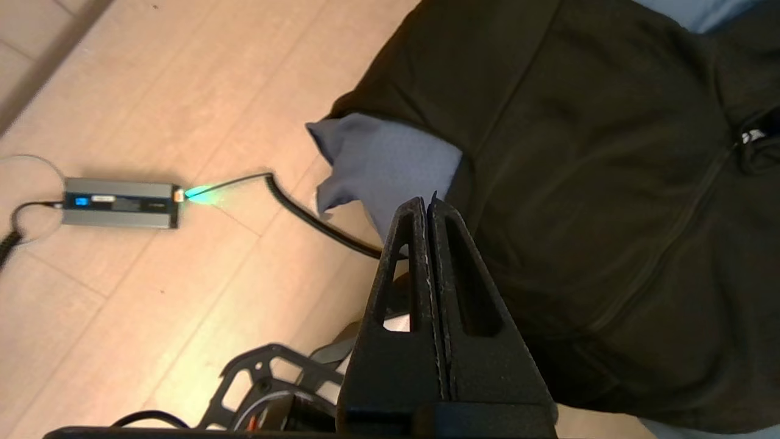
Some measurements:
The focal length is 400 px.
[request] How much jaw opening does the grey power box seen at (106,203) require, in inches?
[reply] 4.0 inches
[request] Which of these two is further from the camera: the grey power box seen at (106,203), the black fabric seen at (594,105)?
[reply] The grey power box
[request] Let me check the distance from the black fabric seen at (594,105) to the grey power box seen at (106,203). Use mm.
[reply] 962 millimetres
